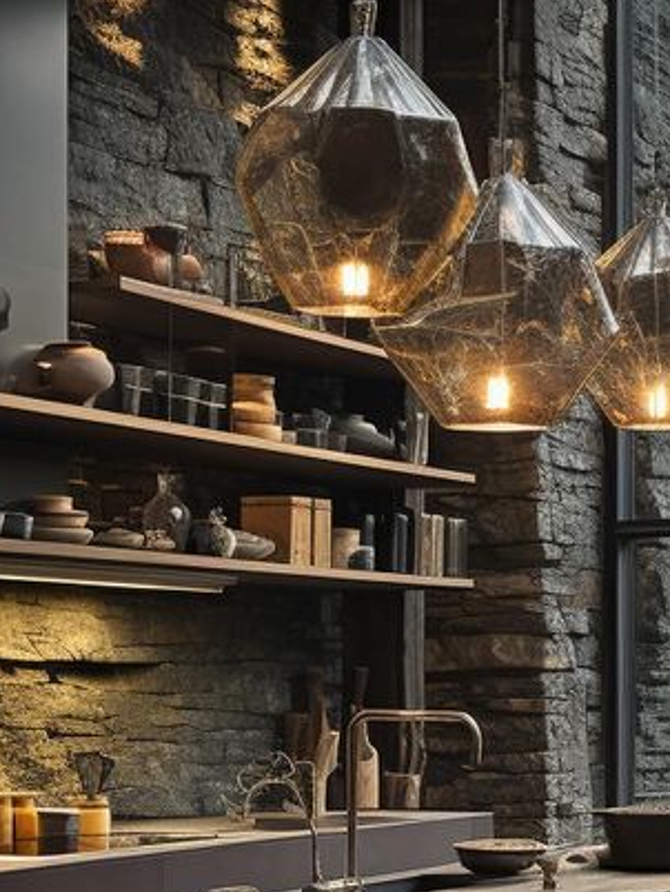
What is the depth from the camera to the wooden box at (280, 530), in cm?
705.1
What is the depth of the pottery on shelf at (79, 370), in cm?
576.2
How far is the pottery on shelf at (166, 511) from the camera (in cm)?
635.5
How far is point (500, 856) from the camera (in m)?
4.539
